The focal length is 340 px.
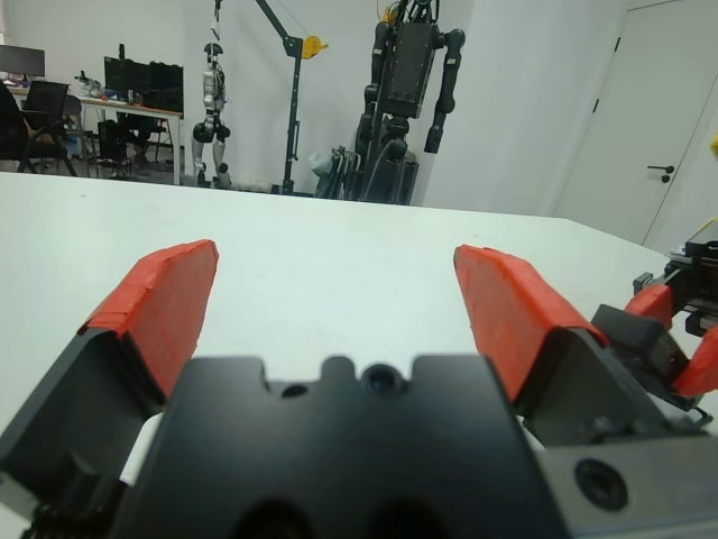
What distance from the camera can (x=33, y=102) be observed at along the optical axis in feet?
8.067

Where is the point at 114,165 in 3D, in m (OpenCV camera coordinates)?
(-2.176, -1.140, 3.290)

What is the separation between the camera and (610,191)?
245.8 cm

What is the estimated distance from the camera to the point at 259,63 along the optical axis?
107.72 inches

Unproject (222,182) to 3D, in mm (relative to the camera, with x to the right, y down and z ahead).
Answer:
(-943, -819, 2773)

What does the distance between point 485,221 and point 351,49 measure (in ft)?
8.856

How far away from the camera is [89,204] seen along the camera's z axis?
40.4 centimetres

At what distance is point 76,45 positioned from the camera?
3.076 m

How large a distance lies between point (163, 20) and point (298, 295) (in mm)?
4003

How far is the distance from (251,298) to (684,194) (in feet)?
9.235

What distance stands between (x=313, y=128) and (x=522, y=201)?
1.917 m

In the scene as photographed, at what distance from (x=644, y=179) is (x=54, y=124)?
13.670ft

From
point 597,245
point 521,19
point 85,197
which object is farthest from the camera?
point 521,19

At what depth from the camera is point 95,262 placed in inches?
11.02

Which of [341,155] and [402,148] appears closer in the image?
[402,148]

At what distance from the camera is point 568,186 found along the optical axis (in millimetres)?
2813

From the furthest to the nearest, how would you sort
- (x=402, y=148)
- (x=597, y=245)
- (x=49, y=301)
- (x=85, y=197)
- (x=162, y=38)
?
(x=162, y=38), (x=402, y=148), (x=597, y=245), (x=85, y=197), (x=49, y=301)

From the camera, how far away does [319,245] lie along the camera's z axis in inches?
16.31

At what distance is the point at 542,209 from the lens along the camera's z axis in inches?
116.37

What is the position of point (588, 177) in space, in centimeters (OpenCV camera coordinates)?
(196.9, -81.8, 263.3)

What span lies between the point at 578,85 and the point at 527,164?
2.110 ft

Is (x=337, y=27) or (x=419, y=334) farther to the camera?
(x=337, y=27)

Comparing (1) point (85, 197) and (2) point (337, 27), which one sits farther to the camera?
(2) point (337, 27)
